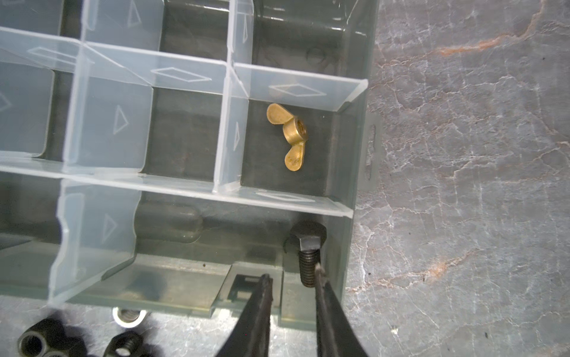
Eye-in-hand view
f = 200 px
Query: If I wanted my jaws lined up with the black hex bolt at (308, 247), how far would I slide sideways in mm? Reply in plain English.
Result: Just about 9 mm right.
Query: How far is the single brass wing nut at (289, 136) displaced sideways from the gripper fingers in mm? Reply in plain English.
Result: 4 mm left or so.
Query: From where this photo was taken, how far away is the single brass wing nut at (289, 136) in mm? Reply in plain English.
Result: Depth: 143 mm.
